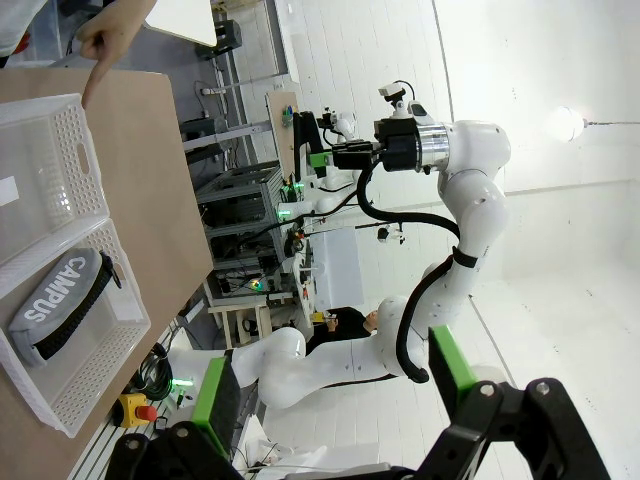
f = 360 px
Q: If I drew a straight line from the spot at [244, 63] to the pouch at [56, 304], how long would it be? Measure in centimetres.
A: about 384.7cm
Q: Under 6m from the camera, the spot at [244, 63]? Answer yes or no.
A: yes
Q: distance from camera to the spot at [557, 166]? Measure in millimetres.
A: about 3675mm
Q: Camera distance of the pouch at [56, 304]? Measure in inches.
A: about 15.9in
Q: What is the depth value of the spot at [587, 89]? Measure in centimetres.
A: about 321.3cm
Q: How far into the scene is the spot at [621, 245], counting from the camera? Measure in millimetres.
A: about 3910mm
